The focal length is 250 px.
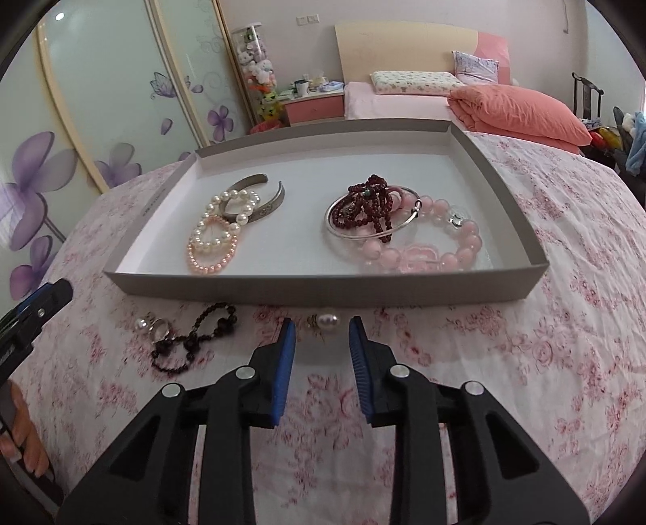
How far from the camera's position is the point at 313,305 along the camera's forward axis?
0.463 feet

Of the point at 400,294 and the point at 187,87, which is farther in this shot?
the point at 187,87

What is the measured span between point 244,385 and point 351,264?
0.106 m

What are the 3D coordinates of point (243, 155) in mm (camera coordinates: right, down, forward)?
(-100, -134, 282)

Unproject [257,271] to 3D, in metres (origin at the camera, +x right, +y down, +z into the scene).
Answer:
(-0.045, 0.007, 0.170)

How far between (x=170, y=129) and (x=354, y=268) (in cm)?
147.6

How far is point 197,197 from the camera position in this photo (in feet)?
0.846

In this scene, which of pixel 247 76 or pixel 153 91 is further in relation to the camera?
pixel 247 76

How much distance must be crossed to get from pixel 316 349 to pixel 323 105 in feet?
6.228

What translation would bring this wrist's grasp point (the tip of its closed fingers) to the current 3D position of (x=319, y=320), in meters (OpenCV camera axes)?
(-0.003, -0.005, 0.001)

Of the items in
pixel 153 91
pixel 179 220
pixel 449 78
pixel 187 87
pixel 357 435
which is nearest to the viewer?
pixel 357 435

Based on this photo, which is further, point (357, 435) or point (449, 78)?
point (449, 78)

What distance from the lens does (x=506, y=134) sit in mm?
748

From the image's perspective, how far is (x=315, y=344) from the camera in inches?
5.16

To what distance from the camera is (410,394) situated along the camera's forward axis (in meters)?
0.064

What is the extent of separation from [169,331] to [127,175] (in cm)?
112.8

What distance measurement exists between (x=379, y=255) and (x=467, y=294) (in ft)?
0.193

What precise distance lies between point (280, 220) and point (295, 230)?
20mm

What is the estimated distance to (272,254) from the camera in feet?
0.584

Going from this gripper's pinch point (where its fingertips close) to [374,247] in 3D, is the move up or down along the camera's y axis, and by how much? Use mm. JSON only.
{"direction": "up", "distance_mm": 45}

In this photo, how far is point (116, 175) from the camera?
0.762 m

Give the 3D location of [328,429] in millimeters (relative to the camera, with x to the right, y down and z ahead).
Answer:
(3, 80, 100)

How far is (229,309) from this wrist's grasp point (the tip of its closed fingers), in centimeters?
6.1

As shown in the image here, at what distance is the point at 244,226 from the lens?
20.4cm

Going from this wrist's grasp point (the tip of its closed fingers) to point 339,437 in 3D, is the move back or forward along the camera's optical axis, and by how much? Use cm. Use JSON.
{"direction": "back", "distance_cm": 3.2}

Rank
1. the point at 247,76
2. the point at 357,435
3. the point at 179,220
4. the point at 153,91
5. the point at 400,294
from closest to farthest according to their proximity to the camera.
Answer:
the point at 357,435 → the point at 400,294 → the point at 179,220 → the point at 153,91 → the point at 247,76

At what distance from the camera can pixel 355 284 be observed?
0.381 feet
